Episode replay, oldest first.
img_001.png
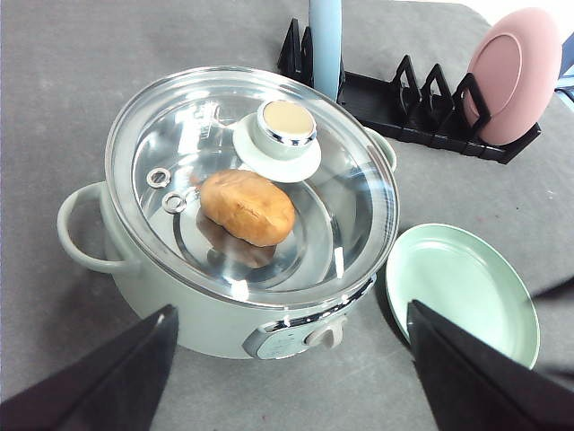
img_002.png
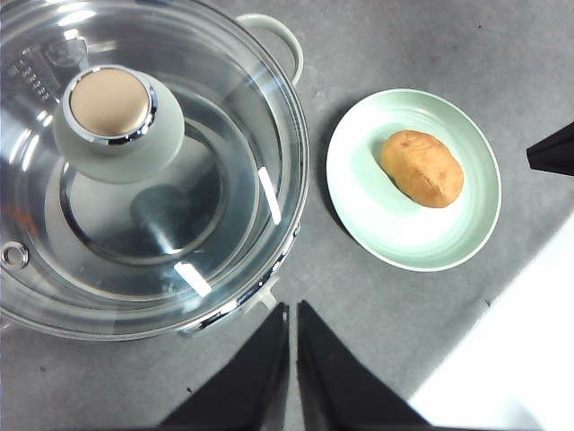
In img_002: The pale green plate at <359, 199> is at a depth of 448 millimeters.
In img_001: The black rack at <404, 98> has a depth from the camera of 671 millimeters.
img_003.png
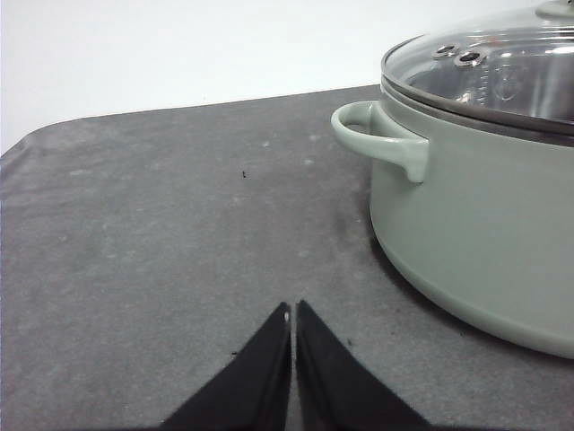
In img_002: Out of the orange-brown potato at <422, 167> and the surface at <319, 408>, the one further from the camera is the orange-brown potato at <422, 167>.
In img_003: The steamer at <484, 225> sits 202 millimeters from the camera.
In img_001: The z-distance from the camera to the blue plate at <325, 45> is 483 millimeters.
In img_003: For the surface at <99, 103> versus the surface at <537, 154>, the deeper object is the surface at <99, 103>.
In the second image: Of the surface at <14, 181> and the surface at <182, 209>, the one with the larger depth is the surface at <182, 209>.
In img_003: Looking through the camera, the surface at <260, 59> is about 691 millimeters away.
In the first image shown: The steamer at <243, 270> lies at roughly 410 millimeters from the camera.
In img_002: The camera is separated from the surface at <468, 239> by 453 millimeters.
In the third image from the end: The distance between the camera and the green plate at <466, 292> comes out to 521 millimeters.
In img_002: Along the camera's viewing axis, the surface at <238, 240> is 351 millimeters out.
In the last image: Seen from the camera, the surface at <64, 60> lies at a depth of 660 millimeters.
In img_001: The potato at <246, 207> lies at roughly 363 millimeters from the camera.
